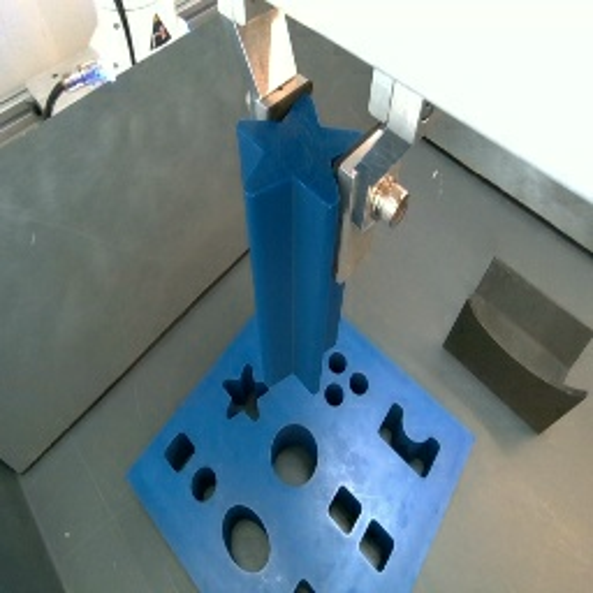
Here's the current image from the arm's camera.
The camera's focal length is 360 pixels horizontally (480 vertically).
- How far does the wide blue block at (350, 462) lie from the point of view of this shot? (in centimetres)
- 33 cm
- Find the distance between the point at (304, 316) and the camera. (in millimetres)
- 148 mm
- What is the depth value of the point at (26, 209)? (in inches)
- 14 in
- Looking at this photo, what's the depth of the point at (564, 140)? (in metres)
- 0.06 m
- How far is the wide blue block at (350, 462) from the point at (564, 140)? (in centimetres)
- 30 cm
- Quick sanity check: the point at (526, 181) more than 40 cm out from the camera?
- yes
